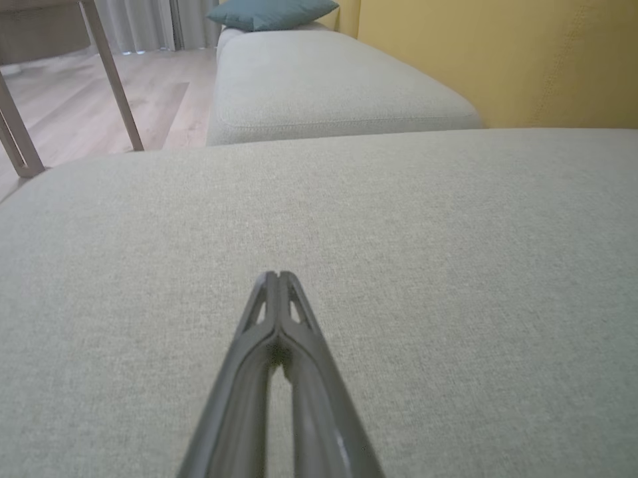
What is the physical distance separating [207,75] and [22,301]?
2478 mm

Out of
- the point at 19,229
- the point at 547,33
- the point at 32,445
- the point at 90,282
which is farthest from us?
the point at 547,33

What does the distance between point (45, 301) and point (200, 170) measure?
206 mm

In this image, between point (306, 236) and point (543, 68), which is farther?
point (543, 68)

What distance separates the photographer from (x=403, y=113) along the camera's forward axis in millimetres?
653

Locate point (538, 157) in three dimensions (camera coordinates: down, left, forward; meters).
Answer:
(-0.093, -0.248, 0.400)

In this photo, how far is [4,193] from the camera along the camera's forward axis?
38.13 inches

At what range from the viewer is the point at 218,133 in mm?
617

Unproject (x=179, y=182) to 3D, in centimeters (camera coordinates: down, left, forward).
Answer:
(-6.2, 15.0, 33.6)

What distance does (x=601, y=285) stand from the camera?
0.805ft

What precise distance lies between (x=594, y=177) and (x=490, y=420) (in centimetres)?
31.4

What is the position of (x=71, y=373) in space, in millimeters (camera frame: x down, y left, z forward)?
(79, 145, 168)

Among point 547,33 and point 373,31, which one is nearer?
point 547,33

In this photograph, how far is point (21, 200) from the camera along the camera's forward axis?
1.045 feet

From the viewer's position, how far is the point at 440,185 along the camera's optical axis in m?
0.335

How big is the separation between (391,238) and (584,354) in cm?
13.8

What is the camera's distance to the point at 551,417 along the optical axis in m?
0.179

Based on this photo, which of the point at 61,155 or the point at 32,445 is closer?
the point at 32,445

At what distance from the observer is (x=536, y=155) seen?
407mm

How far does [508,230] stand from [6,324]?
0.384 metres

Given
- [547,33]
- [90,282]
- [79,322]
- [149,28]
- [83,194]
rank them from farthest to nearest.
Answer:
[149,28] > [547,33] > [83,194] > [90,282] > [79,322]

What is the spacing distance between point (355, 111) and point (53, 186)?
1.679 feet

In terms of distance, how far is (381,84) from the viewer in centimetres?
71.4
